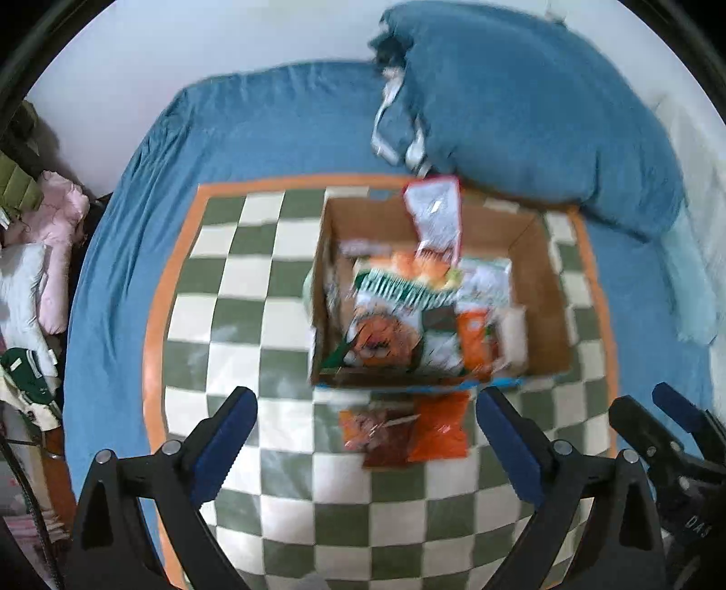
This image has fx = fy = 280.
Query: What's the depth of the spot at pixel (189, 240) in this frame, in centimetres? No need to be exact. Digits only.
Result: 43
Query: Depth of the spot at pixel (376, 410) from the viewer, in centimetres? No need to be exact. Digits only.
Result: 37
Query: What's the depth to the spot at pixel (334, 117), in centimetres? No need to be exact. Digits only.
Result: 56
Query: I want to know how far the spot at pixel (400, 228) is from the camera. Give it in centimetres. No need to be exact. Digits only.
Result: 41
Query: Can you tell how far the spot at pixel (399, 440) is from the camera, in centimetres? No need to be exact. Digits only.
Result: 34
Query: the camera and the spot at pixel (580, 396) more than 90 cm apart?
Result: no
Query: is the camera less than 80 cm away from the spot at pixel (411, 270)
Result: yes
